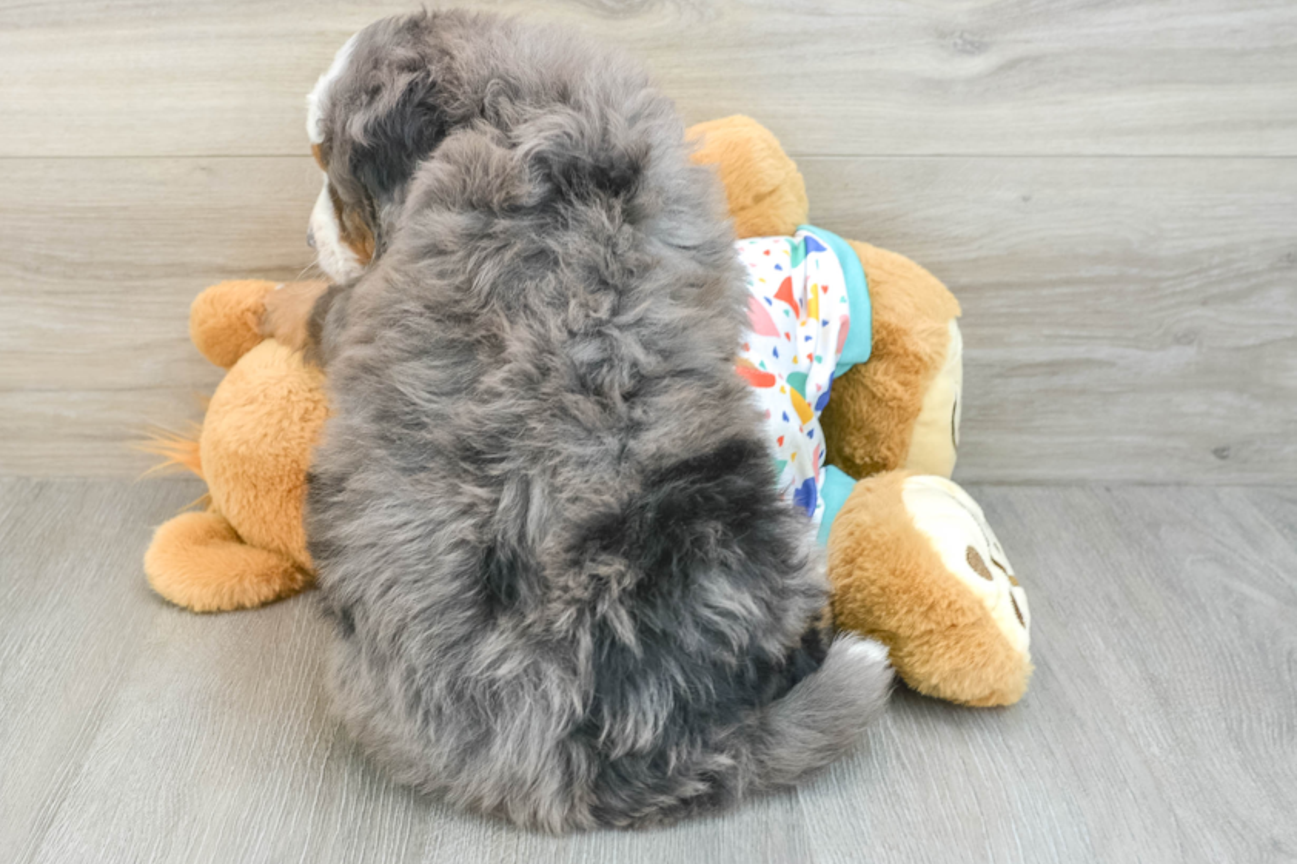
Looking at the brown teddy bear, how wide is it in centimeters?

21 cm

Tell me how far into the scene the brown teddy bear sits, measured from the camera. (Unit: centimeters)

62 cm

